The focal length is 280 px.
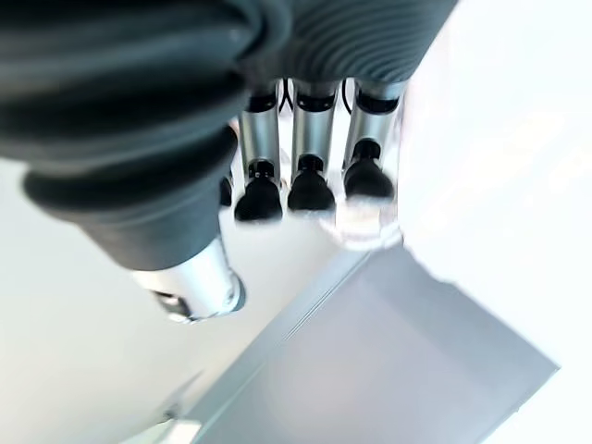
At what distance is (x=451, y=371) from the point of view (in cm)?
101.4

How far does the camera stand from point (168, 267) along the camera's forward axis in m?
0.104

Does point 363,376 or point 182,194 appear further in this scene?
point 363,376

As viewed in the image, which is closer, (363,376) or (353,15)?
(353,15)

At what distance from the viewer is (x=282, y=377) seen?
3.673ft

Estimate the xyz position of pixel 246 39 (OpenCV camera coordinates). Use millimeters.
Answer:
(-8, -37, 53)

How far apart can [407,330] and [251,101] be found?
1.151 metres

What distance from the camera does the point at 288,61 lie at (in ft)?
0.233

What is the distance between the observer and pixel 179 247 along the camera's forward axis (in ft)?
0.327

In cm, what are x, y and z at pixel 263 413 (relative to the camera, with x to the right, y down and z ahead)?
(-9.9, 71.1, 110.2)

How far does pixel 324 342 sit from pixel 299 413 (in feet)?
0.924

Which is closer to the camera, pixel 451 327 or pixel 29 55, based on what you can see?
pixel 29 55

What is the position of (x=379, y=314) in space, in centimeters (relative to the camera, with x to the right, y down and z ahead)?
(36.3, 32.5, 110.7)

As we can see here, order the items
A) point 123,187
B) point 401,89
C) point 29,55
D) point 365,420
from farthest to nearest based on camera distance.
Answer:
point 365,420 > point 401,89 > point 123,187 > point 29,55

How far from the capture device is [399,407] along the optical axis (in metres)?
1.023

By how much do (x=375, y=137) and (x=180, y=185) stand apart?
0.320 feet

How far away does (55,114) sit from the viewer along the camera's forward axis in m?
0.047

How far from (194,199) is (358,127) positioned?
8.6 centimetres

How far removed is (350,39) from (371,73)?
0.053ft

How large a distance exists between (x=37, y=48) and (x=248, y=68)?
0.130ft

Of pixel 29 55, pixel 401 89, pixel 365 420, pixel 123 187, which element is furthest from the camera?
pixel 365 420

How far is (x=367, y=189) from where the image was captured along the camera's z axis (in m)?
0.129

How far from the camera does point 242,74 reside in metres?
0.062
